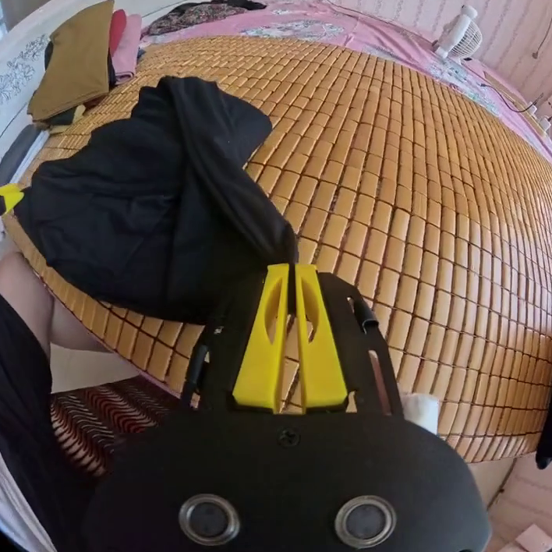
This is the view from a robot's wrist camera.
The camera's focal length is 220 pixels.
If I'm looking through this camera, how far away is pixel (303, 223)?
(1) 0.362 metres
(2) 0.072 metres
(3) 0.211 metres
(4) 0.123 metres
(3)

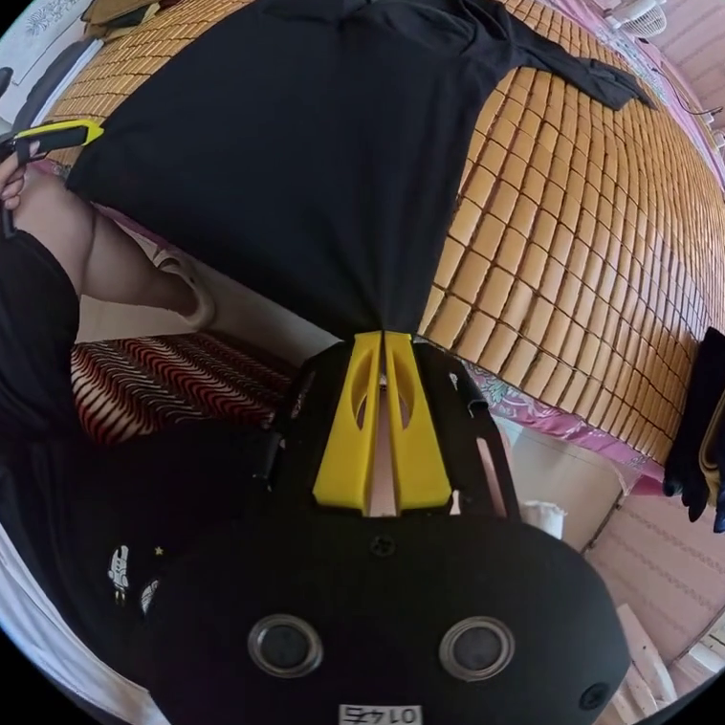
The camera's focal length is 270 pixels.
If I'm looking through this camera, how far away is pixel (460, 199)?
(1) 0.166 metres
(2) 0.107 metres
(1)

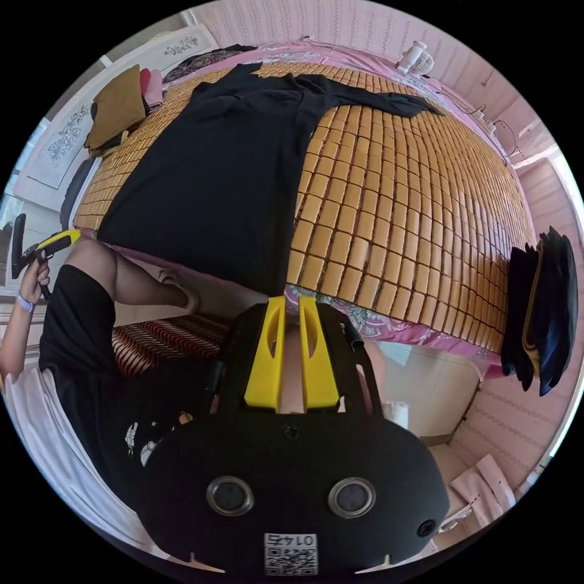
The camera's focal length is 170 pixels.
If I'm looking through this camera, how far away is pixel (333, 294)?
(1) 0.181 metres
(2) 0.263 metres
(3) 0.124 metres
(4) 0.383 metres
(1)

